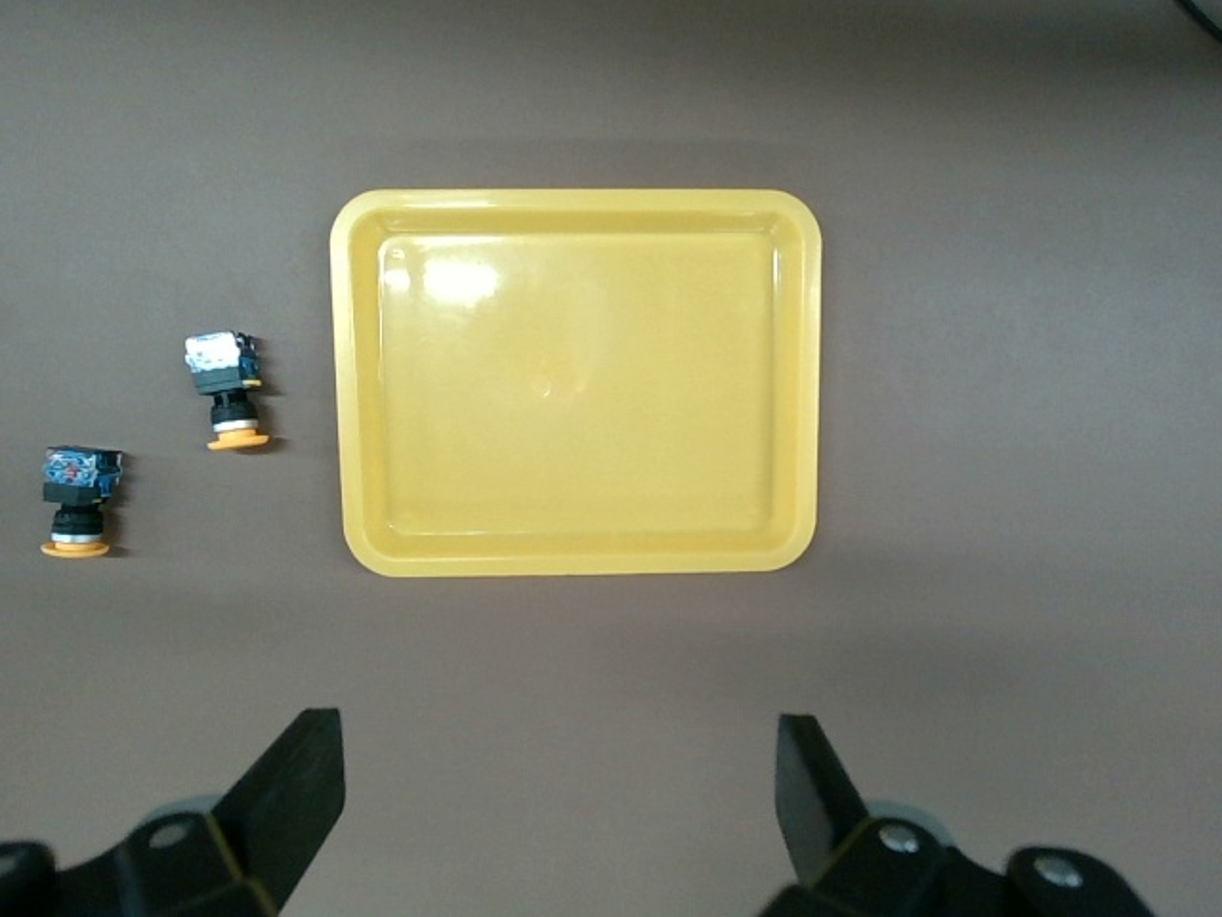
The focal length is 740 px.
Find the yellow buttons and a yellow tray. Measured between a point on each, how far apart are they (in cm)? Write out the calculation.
Yellow buttons: at (81, 497), depth ~ 50.6 cm
Yellow tray: at (575, 201), depth ~ 49.9 cm
Gap across the image ~ 39.7 cm
Depth gap = 50.6 - 49.9 = 0.7 cm
Straight-line distance = sqrt(gap across the image**2 + depth gap**2) = sqrt(39.7**2 + 0.7**2) = 39.7 cm
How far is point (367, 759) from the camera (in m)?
0.561
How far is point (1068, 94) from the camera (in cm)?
52.7
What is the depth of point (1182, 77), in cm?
52.8
